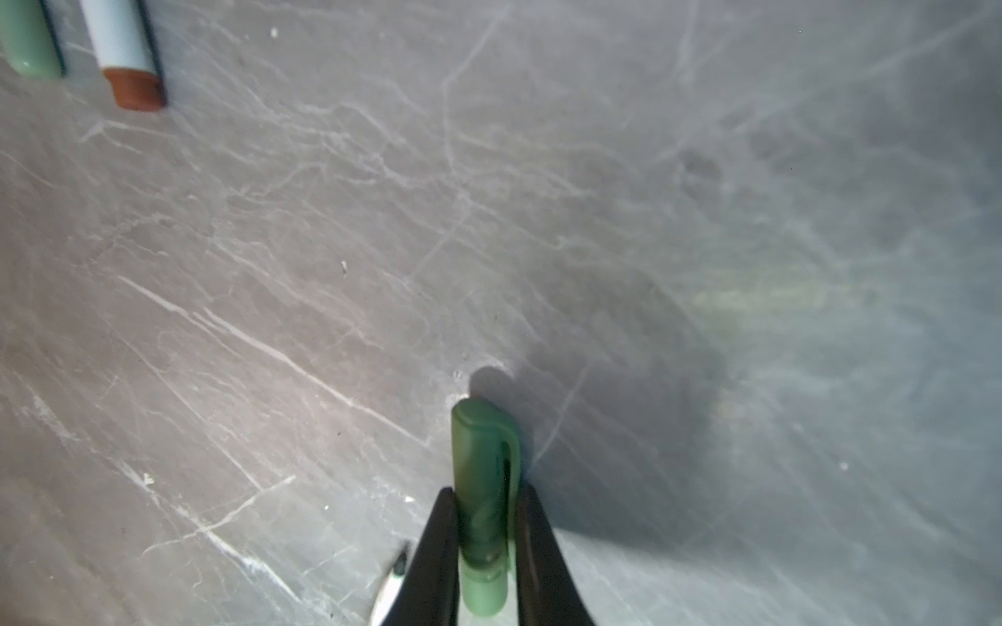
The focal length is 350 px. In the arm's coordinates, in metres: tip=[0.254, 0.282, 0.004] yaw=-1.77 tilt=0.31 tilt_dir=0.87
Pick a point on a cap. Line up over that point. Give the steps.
Cap: pixel (482, 449)
Spot straight below the gripper: (492, 505)
Offset right in the picture ≈ 0.000 m
Offset up in the picture ≈ 0.022 m
Picture right, in the arm's axes = (cos(yaw), sin(yaw)) = (cos(-1.77), sin(-1.77)) = (-0.198, -0.980)
Picture up, in the arm's axes = (-sin(yaw), cos(yaw)) = (0.980, -0.198)
Move = offset right × picture right + offset up × picture up = 0.000 × (-0.198, -0.980) + 0.022 × (0.980, -0.198) = (0.022, -0.004) m
Goal = tip + move = (0.254, 0.282) + (0.022, -0.004) = (0.276, 0.278) m
Distance to move = √(0.022² + (-0.004)²) = 0.022 m
Lined up before moving (within 0.02 m)? 0.022 ≥ 0.02, so no
